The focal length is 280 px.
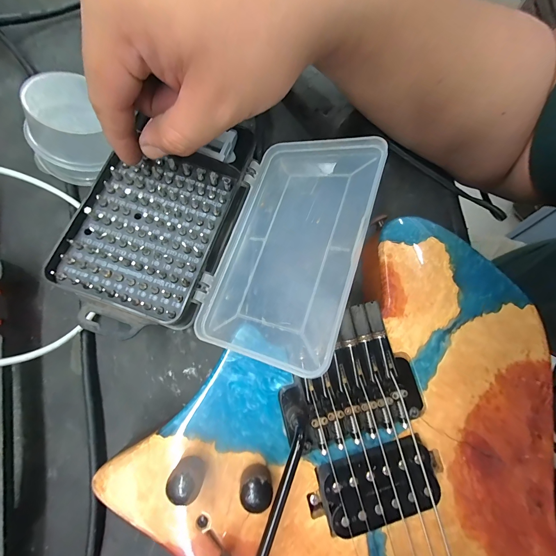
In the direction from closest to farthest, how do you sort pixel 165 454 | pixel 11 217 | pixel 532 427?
pixel 165 454, pixel 532 427, pixel 11 217

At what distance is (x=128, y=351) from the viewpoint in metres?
0.208

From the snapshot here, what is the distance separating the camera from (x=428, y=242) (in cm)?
20.4

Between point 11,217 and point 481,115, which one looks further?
point 11,217

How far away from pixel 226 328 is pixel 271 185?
0.380 ft

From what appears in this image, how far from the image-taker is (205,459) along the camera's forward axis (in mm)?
160

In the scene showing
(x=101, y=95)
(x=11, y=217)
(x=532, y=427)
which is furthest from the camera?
(x=11, y=217)

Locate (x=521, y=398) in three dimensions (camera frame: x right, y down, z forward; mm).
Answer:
(163, 81, 185)

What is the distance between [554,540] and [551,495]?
0.97 inches

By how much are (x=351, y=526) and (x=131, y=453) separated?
0.131 meters

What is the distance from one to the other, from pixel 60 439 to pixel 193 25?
262 millimetres

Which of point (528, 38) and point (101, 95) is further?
point (528, 38)

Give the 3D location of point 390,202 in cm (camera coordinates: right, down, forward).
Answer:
(10.2, -6.9, 25.1)

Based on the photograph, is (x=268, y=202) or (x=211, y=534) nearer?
(x=211, y=534)

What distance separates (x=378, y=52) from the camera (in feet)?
0.497

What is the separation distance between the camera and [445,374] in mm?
184

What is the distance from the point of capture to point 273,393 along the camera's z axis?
17.4cm

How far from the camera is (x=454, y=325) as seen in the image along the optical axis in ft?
0.631

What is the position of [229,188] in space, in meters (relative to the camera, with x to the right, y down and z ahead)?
(-0.036, -0.066, 0.204)

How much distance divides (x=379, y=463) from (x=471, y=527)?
0.071m

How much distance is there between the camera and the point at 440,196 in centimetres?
26.1

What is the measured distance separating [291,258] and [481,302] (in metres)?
0.140

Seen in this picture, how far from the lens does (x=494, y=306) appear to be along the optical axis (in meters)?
0.197
